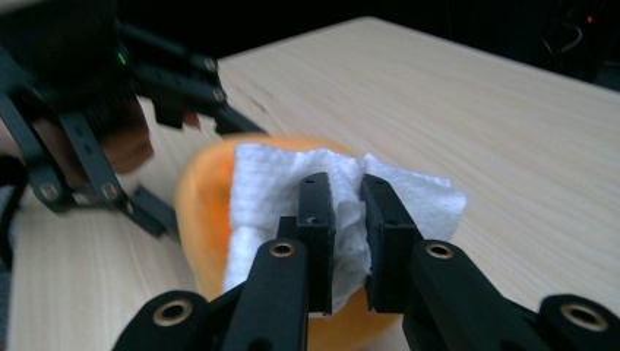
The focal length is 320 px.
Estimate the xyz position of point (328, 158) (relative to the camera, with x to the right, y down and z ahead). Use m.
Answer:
(0.007, -0.006, 0.116)

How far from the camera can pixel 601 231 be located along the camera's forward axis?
0.228 metres

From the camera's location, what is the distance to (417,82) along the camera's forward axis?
0.419 metres

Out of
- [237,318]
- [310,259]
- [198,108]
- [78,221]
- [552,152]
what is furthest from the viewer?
[552,152]

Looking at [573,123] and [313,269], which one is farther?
[573,123]

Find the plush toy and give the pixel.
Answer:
(199,212)

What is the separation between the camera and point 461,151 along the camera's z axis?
0.308 metres

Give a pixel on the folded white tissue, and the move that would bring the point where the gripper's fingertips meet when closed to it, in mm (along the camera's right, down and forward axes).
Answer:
(269, 192), offset (-21, -1, -14)

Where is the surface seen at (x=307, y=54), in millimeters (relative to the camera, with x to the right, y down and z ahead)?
(-3, -197, 518)

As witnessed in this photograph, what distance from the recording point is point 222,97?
188mm

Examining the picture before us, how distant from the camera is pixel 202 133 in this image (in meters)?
0.366

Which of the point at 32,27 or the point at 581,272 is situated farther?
the point at 581,272

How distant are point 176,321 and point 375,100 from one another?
37.4 centimetres

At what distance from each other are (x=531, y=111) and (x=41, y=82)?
42.4 centimetres

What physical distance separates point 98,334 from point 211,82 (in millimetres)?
174

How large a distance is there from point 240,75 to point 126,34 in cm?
31.2

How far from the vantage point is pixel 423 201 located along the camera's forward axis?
113 mm

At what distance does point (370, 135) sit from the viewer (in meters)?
0.340

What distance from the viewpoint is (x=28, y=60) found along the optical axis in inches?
5.62
